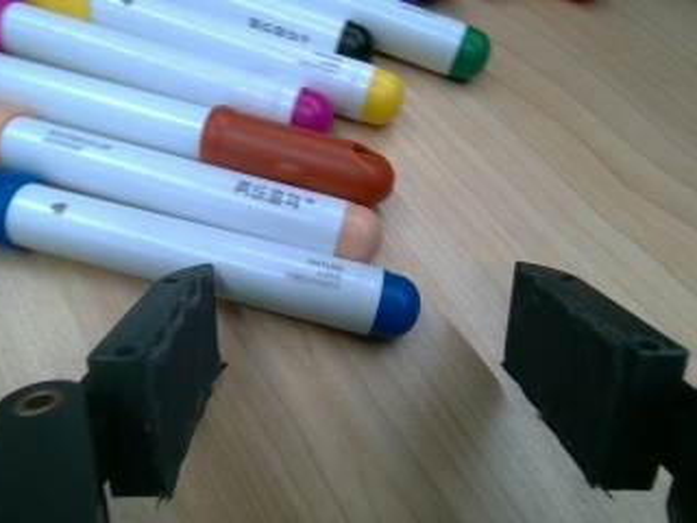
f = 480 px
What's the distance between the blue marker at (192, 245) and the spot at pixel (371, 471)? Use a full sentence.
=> The spot at pixel (371, 471) lies at a distance from the blue marker at (192, 245) of about 2.4 in.
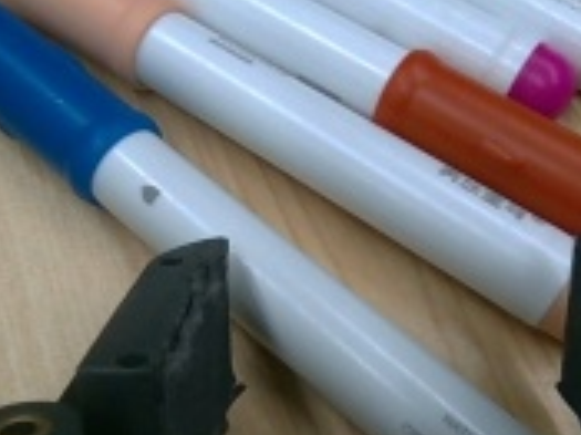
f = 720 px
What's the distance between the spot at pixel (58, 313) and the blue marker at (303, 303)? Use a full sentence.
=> The blue marker at (303, 303) lies at a distance from the spot at pixel (58, 313) of about 1.7 in.
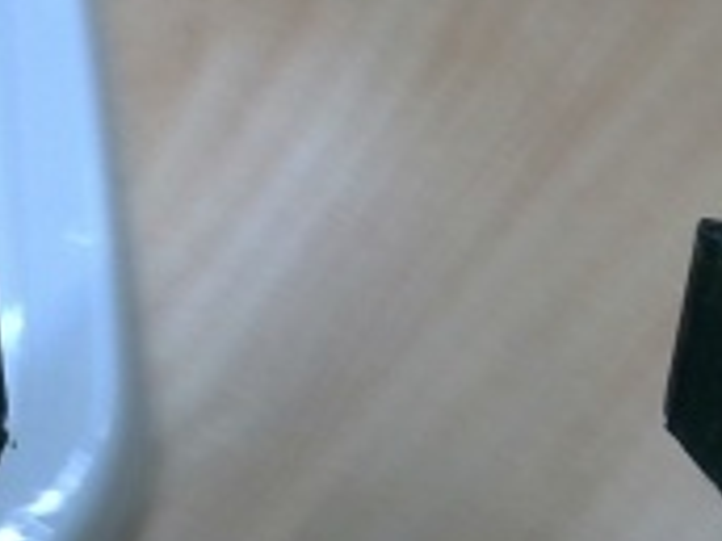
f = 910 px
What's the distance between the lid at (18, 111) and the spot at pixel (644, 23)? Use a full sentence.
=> The spot at pixel (644, 23) lies at a distance from the lid at (18, 111) of about 5.0 in.
